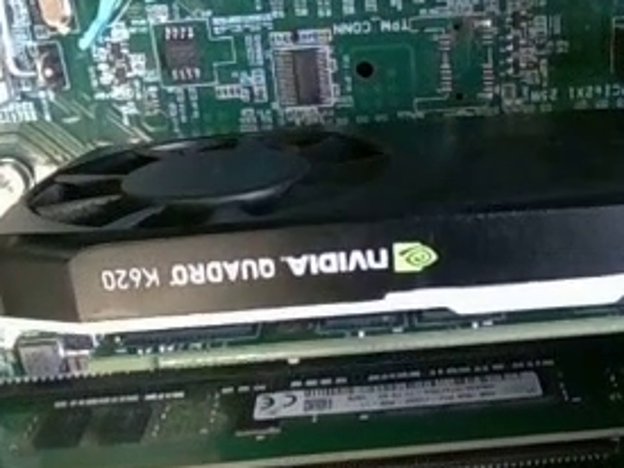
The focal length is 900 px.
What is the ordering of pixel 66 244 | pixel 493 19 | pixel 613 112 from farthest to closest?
pixel 493 19 → pixel 613 112 → pixel 66 244

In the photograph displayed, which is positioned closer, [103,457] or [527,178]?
[527,178]

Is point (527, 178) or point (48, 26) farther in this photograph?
point (48, 26)

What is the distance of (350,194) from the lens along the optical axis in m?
0.106

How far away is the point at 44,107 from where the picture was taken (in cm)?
16.7

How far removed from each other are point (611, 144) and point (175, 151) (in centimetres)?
6.4

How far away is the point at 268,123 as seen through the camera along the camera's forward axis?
0.546 ft

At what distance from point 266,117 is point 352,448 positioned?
6.1cm

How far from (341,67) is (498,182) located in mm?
64

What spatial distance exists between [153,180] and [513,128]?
0.053 m

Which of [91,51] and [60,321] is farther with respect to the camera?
[91,51]

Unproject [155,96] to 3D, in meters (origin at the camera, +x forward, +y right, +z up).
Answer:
(0.166, -0.027, 0.024)

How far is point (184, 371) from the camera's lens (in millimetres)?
182

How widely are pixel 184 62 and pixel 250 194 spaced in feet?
0.191

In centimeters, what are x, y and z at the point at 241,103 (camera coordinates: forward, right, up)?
(16.6, -1.2, 2.3)

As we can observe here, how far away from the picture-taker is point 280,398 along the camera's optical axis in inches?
6.64

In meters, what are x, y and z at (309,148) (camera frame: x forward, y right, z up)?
(0.136, 0.000, 0.012)

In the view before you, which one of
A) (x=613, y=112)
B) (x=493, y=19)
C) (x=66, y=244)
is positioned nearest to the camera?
(x=66, y=244)

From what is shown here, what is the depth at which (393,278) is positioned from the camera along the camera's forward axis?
0.099 metres

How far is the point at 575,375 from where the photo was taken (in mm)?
164

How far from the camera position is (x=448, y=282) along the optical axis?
99 mm

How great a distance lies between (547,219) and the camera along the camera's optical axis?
96 mm
